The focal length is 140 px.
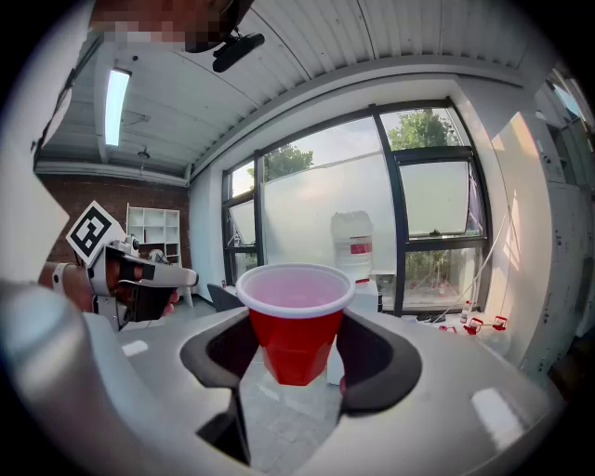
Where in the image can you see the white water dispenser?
(358, 256)

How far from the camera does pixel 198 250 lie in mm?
2466

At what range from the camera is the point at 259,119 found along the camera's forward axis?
1.424 m

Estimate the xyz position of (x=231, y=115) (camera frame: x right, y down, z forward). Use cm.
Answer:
(-89.7, -166.6, 146.7)

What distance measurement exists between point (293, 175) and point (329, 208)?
2.179 ft

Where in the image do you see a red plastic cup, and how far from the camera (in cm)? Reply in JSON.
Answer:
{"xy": [296, 325], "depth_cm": 6.0}

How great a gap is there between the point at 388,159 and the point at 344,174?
1.531ft

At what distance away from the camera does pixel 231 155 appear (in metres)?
1.970

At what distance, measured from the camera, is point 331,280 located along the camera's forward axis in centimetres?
9.4

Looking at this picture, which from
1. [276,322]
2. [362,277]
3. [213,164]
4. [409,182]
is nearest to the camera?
[276,322]

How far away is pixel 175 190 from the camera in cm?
243.7

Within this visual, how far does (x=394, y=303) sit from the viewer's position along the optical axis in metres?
1.098

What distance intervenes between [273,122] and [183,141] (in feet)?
5.303

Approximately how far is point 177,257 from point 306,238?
2660 mm

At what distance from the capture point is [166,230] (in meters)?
2.167

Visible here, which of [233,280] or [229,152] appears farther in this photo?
[233,280]

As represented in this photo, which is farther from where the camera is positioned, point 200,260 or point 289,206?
point 200,260

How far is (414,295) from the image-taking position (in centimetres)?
111.1

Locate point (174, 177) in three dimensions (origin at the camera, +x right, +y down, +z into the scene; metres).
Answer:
(-2.430, -1.189, 2.126)
